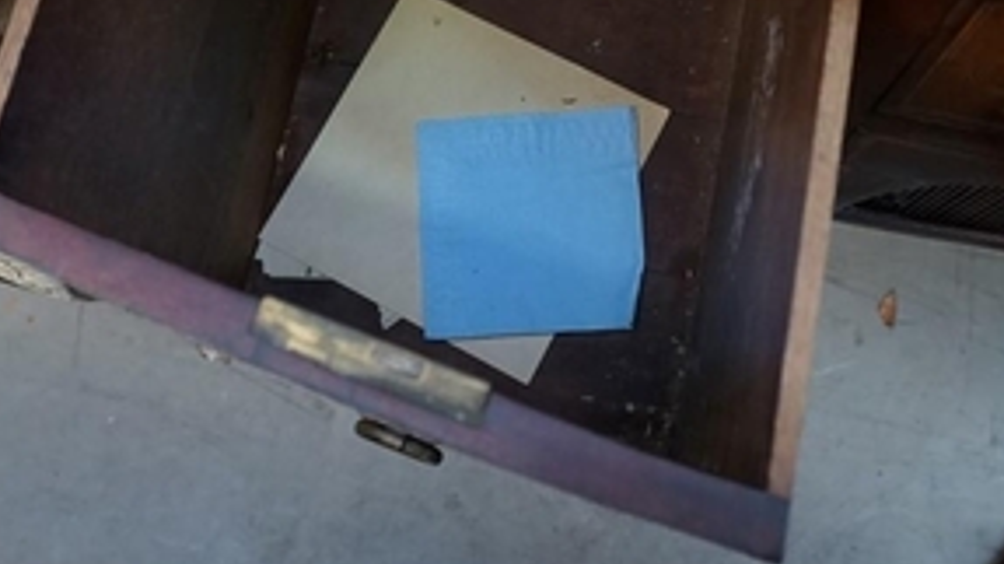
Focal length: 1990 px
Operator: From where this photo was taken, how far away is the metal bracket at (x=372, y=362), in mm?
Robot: 882
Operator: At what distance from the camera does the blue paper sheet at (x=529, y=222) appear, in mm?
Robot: 1143
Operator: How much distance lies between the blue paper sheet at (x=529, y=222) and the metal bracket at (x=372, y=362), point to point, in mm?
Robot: 276
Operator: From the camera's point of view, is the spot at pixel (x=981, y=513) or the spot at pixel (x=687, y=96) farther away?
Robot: spot at pixel (x=981, y=513)
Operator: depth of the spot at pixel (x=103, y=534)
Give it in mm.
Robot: 1515
